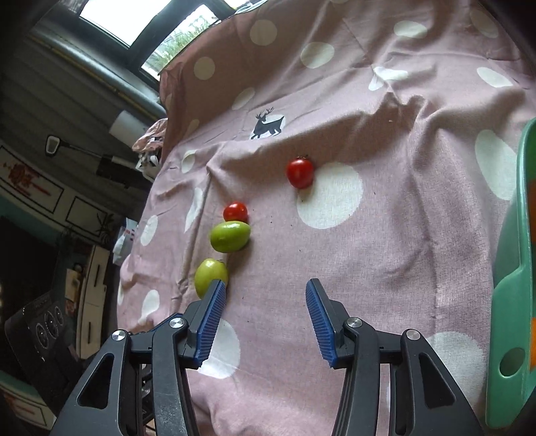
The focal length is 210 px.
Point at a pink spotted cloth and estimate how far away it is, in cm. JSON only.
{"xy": [408, 102], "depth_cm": 12.7}
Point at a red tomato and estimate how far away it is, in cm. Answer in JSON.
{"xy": [300, 170], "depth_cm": 19.2}
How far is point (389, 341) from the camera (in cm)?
6.5
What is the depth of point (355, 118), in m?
0.163
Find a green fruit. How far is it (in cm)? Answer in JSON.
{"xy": [229, 236], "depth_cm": 20.4}
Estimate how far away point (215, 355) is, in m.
0.181
